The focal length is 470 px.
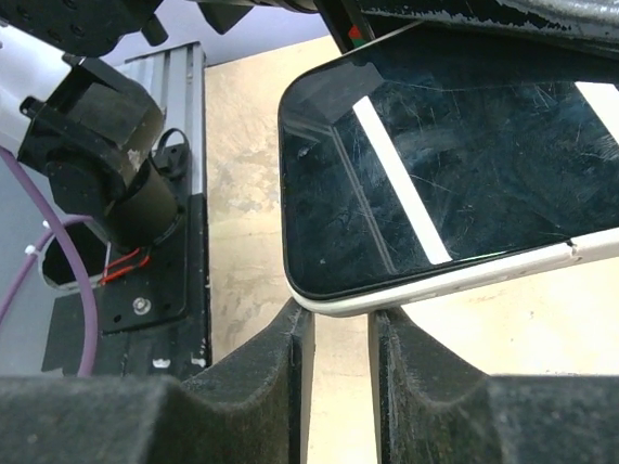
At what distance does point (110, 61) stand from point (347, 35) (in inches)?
22.38

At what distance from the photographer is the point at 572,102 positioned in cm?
9.9

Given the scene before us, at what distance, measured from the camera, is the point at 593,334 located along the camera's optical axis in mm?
293

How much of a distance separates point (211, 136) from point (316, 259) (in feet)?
1.37

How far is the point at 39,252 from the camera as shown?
1.451 feet

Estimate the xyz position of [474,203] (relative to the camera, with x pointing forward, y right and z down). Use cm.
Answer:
(10.2, 3.7, -0.6)

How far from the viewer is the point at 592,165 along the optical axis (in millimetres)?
93

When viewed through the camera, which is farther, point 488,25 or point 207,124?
point 207,124

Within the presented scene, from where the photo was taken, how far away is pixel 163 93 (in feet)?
1.86

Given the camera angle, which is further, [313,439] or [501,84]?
[313,439]

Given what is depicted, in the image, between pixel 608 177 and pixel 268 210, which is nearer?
pixel 608 177

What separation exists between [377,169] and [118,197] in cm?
28.3

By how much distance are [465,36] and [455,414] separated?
0.10 meters

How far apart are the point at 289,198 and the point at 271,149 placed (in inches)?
14.07

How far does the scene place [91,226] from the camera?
399mm

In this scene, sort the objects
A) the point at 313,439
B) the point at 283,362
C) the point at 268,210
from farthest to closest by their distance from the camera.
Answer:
the point at 268,210 → the point at 313,439 → the point at 283,362

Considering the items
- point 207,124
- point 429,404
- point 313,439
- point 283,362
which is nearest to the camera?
point 429,404

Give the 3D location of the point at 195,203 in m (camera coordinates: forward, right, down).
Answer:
(0.443, -0.104, -0.026)

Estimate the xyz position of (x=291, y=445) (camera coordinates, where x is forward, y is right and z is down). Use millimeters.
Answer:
(99, -4, 45)

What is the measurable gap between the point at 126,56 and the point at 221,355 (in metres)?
0.45

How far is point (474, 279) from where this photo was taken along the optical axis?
0.10 m

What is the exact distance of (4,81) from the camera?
0.30 meters

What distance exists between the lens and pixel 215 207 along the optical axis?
44.1cm
